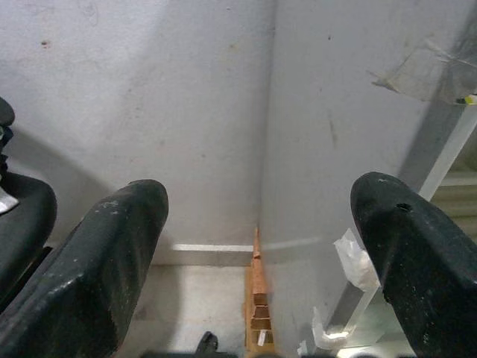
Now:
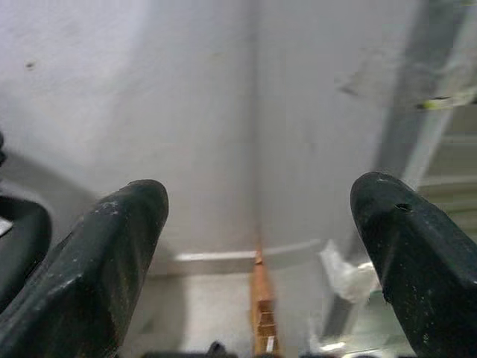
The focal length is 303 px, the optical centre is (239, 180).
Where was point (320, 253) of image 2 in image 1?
[333, 243]
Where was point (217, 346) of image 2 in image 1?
[209, 336]
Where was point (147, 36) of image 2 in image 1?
[165, 22]
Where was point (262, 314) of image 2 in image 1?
[256, 307]
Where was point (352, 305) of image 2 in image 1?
[363, 294]
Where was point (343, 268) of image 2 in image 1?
[359, 257]
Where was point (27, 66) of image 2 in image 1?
[42, 44]
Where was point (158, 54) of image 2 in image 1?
[174, 41]
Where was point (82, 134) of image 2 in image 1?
[91, 117]
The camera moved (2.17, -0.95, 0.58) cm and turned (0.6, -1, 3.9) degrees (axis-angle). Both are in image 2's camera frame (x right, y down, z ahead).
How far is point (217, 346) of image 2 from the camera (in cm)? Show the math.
In image 1: (209, 336)
Lens distortion: small
Without the rotation = (209, 336) rotated by (-0.6, 1, -3.9) degrees = (225, 341)
Parallax in x = 225 - 217 = 8 px, too small to triangulate
Depth by eye: about 78.4 cm
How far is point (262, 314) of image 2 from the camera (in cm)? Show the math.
In image 1: (256, 307)
Lens distortion: small
Without the rotation = (256, 307) rotated by (-0.6, 1, -3.9) degrees = (270, 309)
Parallax in x = 270 - 262 = 8 px, too small to triangulate
Depth by eye: about 72.1 cm
